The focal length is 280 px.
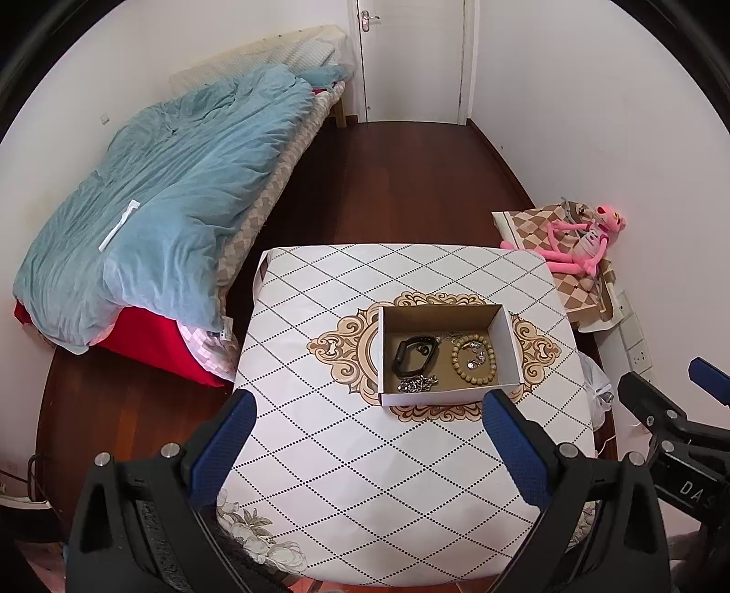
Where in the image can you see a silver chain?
(416,384)

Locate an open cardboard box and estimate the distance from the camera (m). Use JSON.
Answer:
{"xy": [504, 340], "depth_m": 0.354}

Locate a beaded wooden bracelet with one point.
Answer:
[473,358]

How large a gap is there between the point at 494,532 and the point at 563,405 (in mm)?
217

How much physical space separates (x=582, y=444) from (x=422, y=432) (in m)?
0.27

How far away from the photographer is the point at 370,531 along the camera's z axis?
27.4 centimetres

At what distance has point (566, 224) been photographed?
763mm

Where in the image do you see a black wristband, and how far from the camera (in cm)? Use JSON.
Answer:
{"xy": [413, 355], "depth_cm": 40.6}

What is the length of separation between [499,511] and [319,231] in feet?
3.98

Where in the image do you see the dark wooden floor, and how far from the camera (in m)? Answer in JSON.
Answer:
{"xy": [411, 183], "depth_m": 1.424}

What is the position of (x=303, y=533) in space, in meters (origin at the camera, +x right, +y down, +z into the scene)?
(-0.084, 0.292, 0.272)

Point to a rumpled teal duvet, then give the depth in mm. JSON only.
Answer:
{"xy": [174, 192], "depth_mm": 441}

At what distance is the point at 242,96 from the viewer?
3.697 feet

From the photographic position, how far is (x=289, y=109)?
0.82 meters

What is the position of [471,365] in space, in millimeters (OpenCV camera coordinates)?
(154, 82, 389)

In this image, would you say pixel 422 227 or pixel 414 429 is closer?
pixel 414 429

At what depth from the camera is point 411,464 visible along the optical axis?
0.32 meters

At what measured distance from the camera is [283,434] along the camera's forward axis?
0.35 metres

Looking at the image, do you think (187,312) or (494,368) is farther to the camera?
(187,312)

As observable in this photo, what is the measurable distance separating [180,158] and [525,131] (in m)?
1.59

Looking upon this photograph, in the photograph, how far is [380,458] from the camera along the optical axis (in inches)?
12.97

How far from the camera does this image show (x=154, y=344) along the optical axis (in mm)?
536

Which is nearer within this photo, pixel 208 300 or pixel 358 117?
pixel 208 300
